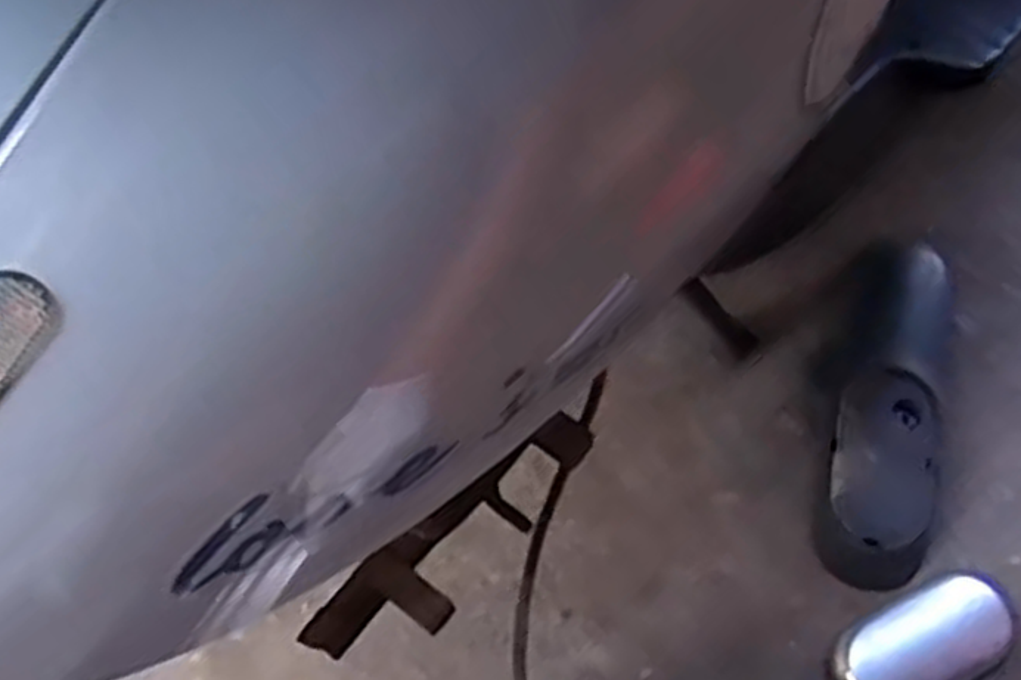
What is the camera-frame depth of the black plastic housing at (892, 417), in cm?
89.9
